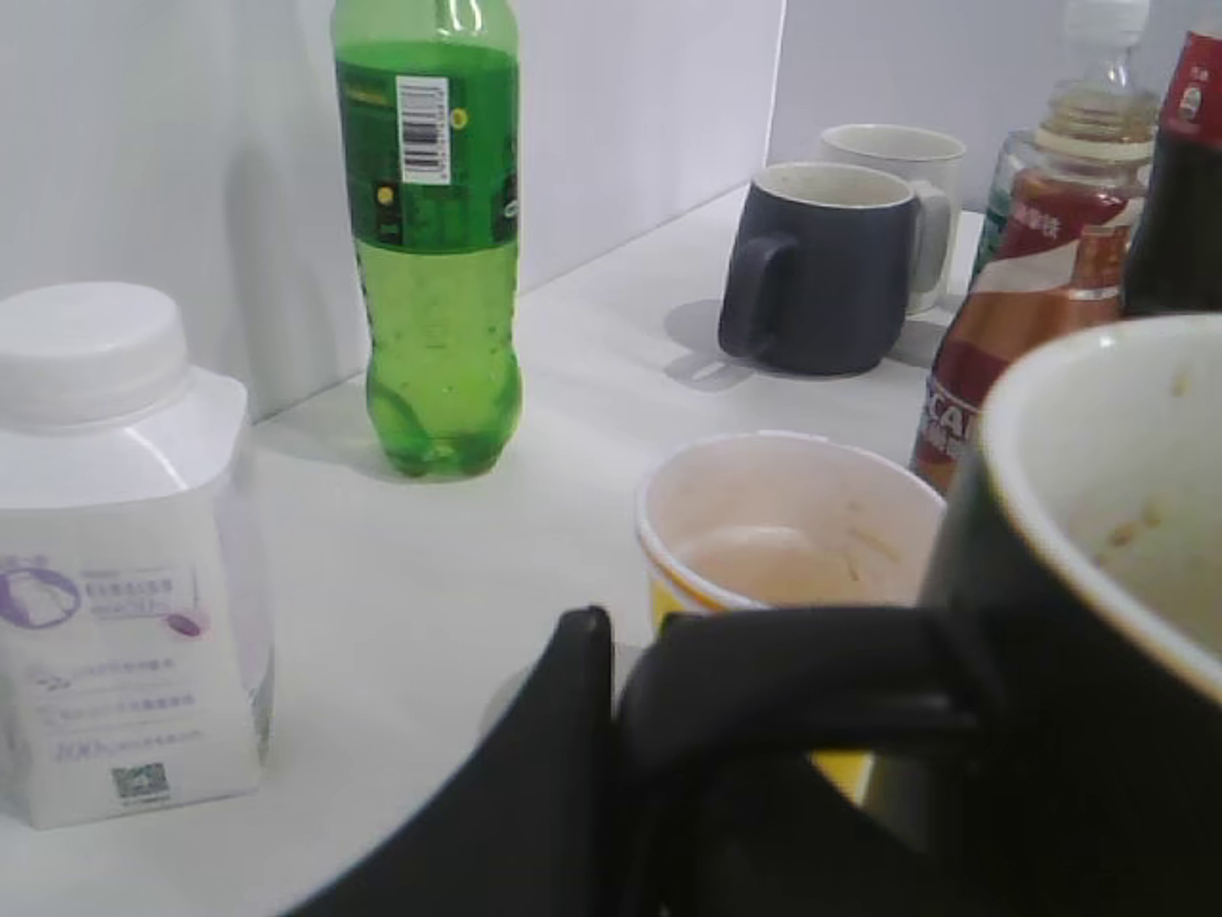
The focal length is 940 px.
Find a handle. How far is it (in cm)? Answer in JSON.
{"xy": [753, 287], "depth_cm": 41.9}
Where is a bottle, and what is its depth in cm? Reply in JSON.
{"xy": [426, 71], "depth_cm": 29.3}
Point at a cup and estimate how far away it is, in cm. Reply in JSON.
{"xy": [837, 239], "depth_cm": 42.7}
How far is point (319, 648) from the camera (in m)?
0.281
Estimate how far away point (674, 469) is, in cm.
23.1
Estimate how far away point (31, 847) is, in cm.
22.0
